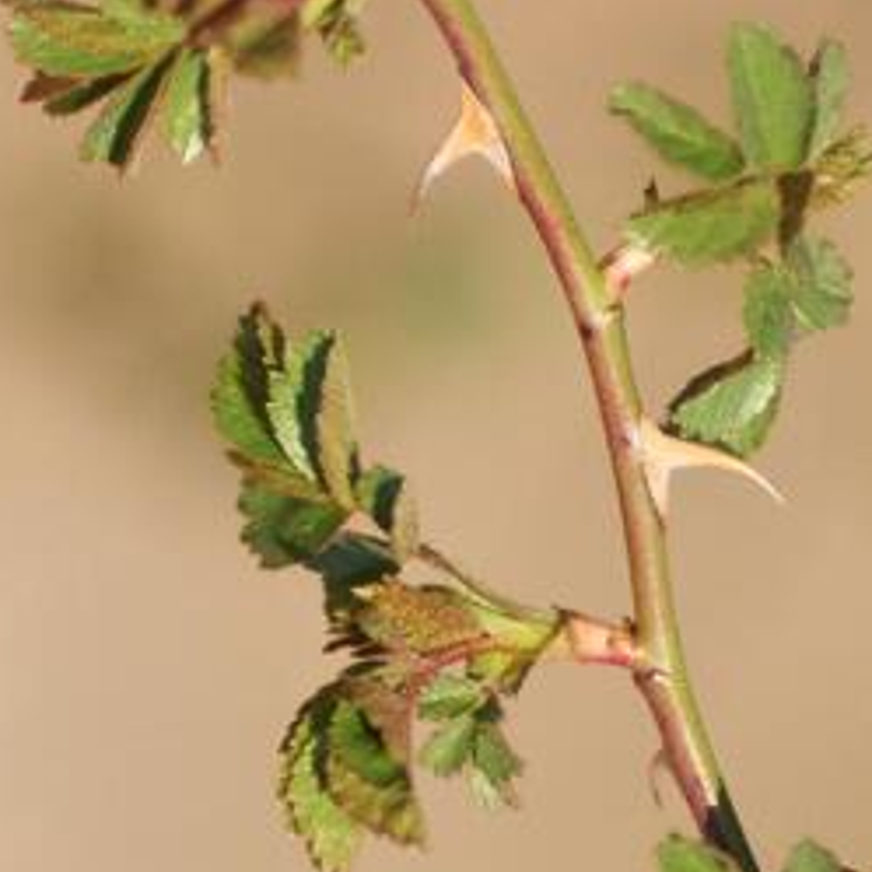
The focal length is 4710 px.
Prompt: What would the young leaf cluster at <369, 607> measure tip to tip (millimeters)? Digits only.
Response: 33

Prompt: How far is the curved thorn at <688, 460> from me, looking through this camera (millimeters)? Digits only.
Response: 283

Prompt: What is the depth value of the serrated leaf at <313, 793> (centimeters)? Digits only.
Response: 26.9

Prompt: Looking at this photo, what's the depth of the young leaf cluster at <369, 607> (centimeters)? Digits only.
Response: 27.4

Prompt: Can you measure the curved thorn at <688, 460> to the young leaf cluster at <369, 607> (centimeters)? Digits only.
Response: 2.2

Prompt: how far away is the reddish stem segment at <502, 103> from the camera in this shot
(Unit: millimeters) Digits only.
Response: 269

